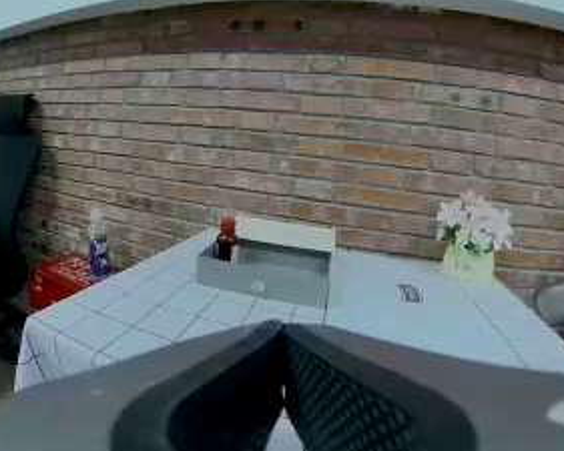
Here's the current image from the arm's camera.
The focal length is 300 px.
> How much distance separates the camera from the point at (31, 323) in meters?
0.345 meters
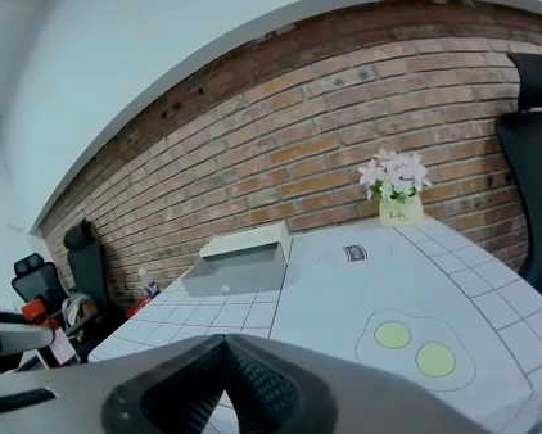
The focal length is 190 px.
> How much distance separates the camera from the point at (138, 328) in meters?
0.329 meters
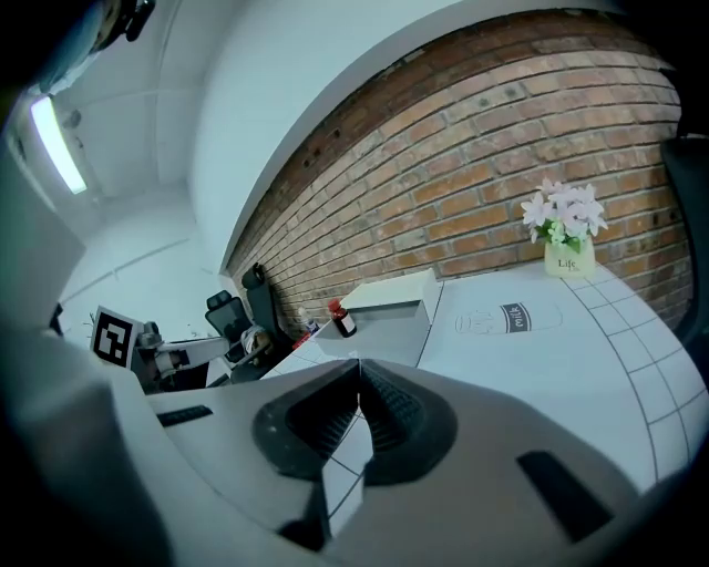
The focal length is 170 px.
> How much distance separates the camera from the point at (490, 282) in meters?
0.370 meters
